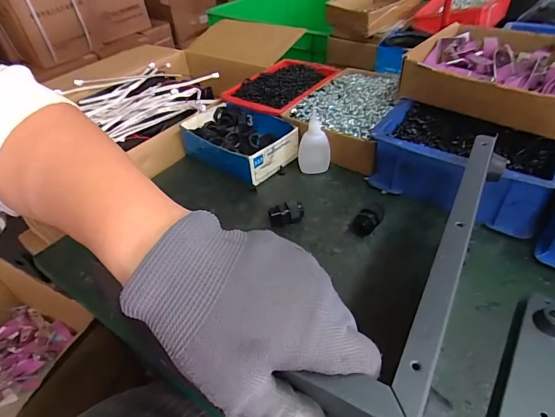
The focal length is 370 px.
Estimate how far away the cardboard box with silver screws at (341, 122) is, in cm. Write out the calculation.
Edges: (373, 72), (342, 167)
Actual size ≈ 16.1 cm
Apparent size = sqrt((373 - 342)^2 + (167 - 72)^2) = 100 px
Depth = focal length * actual size / apparent size = 370 * 16.1 / 100 = 59.6 cm
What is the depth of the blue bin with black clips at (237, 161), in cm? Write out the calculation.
Edges: (191, 117), (288, 164)
Actual size ≈ 16.7 cm
Apparent size = sqrt((288 - 191)^2 + (164 - 117)^2) = 108 px
Depth = focal length * actual size / apparent size = 370 * 16.7 / 108 = 57.2 cm
